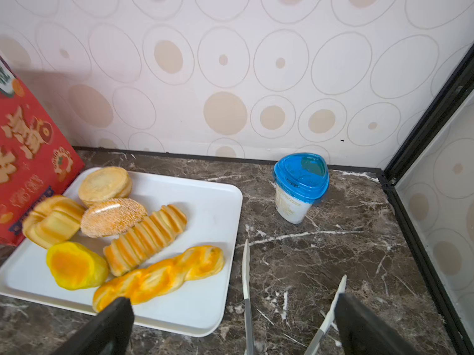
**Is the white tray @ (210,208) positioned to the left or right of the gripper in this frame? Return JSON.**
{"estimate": "left"}

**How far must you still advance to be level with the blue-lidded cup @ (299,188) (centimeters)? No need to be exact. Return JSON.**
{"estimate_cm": 24}

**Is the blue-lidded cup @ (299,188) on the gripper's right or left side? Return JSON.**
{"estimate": "right"}

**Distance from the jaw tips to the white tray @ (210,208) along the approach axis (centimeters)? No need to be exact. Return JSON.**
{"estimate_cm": 31}

